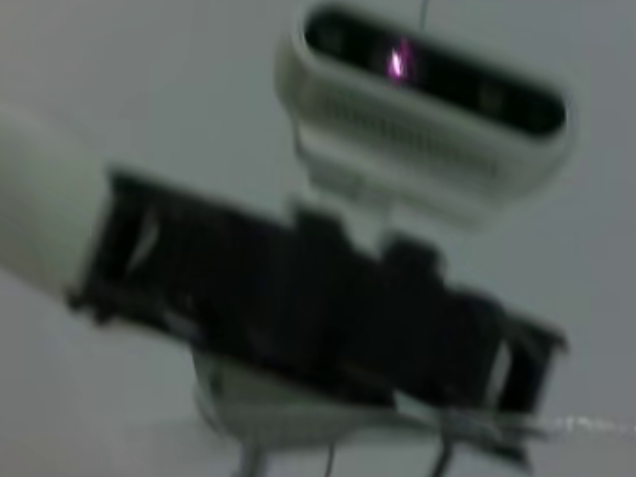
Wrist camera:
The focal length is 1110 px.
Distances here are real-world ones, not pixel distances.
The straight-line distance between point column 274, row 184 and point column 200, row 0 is 131 millimeters.
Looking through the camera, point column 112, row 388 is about 769 millimeters away.
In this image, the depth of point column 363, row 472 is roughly 824 millimeters.
